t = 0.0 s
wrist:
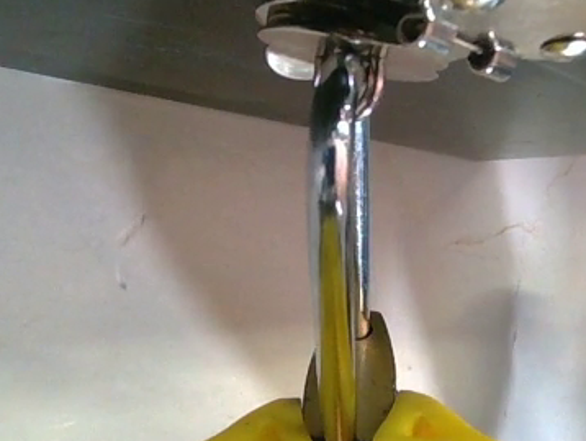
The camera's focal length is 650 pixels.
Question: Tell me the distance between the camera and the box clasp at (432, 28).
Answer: It's 5.9 cm away.

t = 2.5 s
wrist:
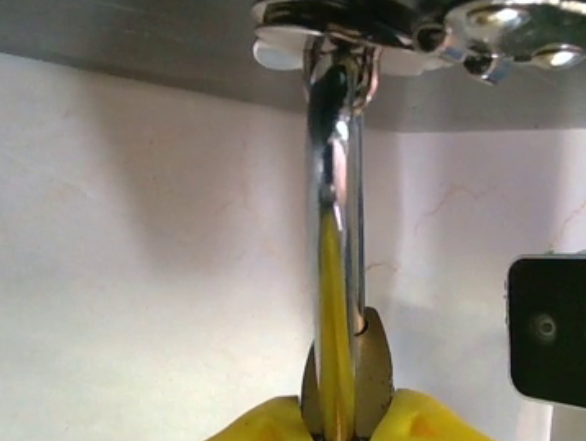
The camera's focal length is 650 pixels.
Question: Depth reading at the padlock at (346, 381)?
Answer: Around 7.9 cm.

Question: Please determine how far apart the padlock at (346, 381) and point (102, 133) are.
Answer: About 6.7 cm, straight-line.

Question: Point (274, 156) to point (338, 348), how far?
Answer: Looks like 8.6 cm.

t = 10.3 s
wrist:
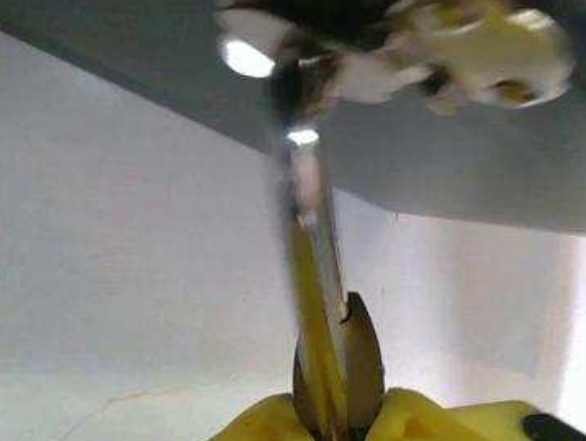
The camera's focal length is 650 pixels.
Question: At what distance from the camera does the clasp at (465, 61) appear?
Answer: 6.7 cm.

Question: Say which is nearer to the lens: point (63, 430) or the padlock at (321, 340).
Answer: It looks like the padlock at (321, 340) is nearer.

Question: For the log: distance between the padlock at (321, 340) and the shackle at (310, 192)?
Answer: The distance is about 2.0 cm.

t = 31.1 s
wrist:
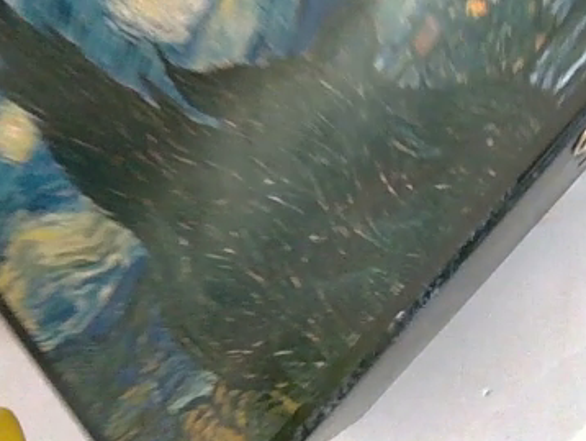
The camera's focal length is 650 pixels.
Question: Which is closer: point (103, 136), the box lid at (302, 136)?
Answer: The box lid at (302, 136) is closest.

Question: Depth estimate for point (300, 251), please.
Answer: It's 12.4 cm away.

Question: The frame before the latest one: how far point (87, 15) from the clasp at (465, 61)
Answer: It comes to 5.4 cm.

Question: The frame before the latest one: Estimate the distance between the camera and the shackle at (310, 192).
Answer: Depth: 7.7 cm.

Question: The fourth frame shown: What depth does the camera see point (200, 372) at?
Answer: It's roughly 13.3 cm from the lens.

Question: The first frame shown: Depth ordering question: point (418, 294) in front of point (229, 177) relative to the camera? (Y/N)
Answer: N

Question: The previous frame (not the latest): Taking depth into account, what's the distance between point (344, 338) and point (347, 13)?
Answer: 4.3 cm or so.

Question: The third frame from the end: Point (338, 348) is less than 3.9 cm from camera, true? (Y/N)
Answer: N

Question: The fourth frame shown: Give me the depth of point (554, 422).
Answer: That's 18.1 cm.

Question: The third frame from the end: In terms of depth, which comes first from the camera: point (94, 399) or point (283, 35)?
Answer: point (283, 35)

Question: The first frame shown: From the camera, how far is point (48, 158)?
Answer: Estimated at 10.7 cm.

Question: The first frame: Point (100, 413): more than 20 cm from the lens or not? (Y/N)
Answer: N

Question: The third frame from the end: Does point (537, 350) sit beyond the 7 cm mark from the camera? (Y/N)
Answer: Y

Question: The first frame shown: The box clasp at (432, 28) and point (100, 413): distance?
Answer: About 8.8 cm, straight-line.

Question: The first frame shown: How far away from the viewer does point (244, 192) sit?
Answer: Point (244, 192) sits about 13.2 cm away.

